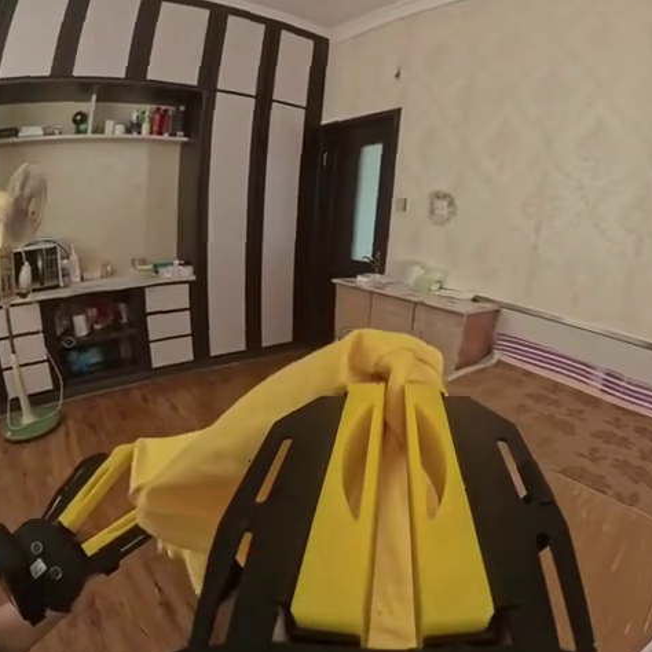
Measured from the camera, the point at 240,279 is three hundred sixty-eight centimetres away.
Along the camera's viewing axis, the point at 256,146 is three hundred fifty centimetres out.
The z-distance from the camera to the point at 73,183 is two hundred ninety-four centimetres.
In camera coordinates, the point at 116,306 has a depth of three hundred twenty-two centimetres.
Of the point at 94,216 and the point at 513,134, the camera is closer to the point at 513,134.
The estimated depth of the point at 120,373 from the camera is three hundred nineteen centimetres.
